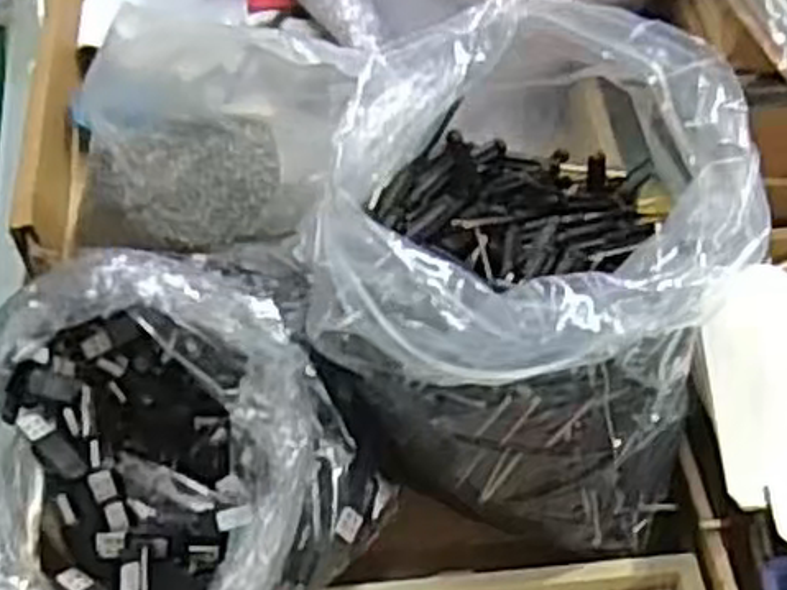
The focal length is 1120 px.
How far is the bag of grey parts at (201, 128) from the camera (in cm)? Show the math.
Opposite edges: (74, 103), (347, 103)
Actual span ≈ 16.2 cm
Span in pixels = 347 - 74 = 273 px
Depth = focal length × actual span / span in pixels = 1120 × 16.2 / 273 = 66.5 cm
